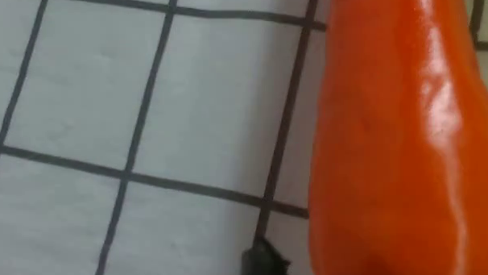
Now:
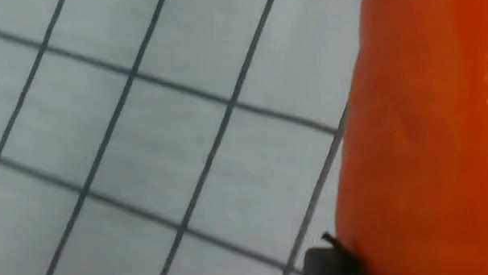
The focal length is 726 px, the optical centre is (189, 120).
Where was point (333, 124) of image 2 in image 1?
[257, 192]
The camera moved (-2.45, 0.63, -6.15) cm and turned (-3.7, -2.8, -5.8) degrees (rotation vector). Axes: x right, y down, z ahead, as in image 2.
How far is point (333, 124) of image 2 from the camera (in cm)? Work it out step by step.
Same point in image 1: (257, 192)
Lens distortion: small
Without the rotation = (257, 192) rotated by (3.7, 2.8, 5.8) degrees = (287, 154)
Disparity in x = 287 − 333 = -46 px
Pixels from centre = 287 − 189 = 98 px
Depth = (focal length × move right − pixels from centre × move ahead) / disparity = (726 × (-2.45) − 98 × (-6.15)) / (-46) = (-1778.7 − (-602.7)) / (-46) = -1176 / (-46) = 25.6 cm
